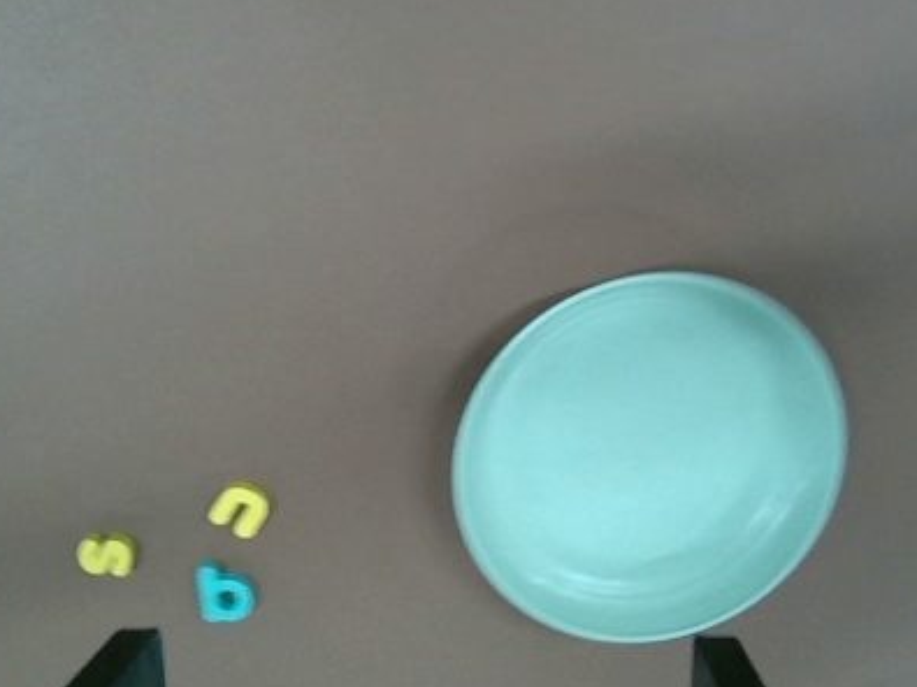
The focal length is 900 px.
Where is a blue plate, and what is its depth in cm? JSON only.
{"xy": [653, 442], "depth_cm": 46.7}
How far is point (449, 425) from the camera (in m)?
0.456
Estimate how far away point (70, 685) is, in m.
0.128
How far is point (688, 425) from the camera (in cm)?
46.6
